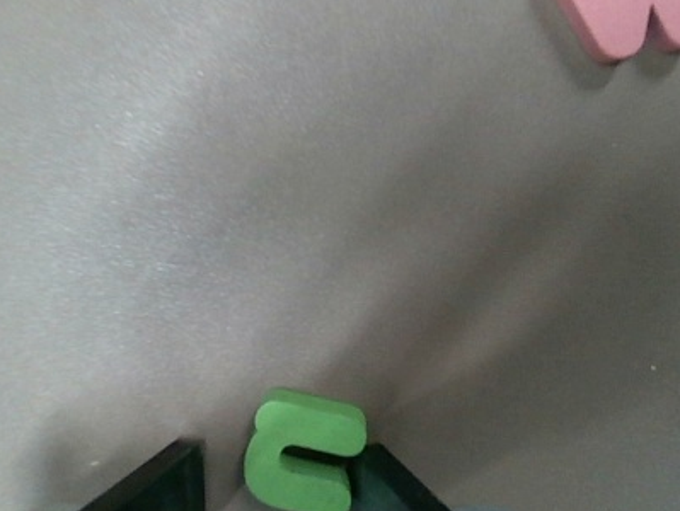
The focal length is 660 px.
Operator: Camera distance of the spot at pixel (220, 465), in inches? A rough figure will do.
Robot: 6in.
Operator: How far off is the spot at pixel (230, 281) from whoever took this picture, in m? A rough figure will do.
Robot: 0.14m.
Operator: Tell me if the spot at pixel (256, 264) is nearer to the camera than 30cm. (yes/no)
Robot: Yes.
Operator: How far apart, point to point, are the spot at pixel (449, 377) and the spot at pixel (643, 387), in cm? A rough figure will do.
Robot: 4cm.
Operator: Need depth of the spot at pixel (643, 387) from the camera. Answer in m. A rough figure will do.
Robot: 0.15m.
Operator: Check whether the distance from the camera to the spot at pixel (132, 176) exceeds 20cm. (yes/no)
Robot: No.
